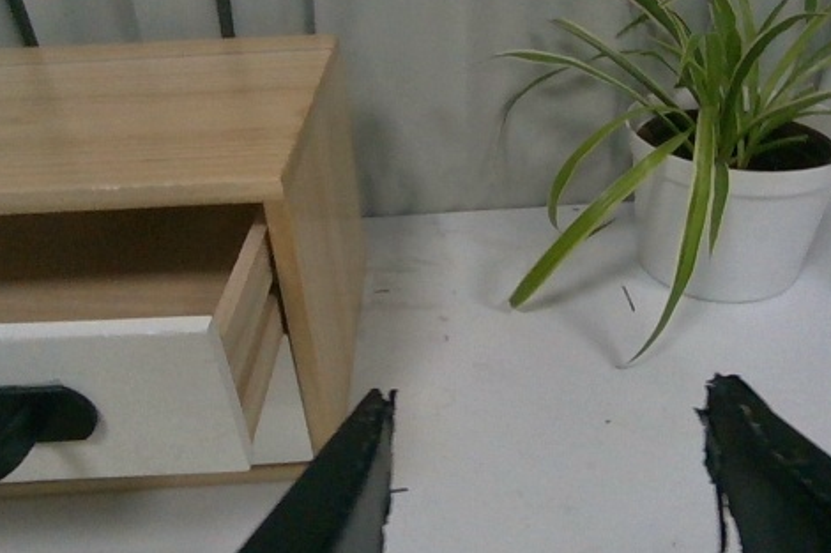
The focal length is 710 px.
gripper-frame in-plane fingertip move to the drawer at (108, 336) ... 0.14 meters left, 0.10 meters down
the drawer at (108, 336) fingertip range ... 0.22 meters
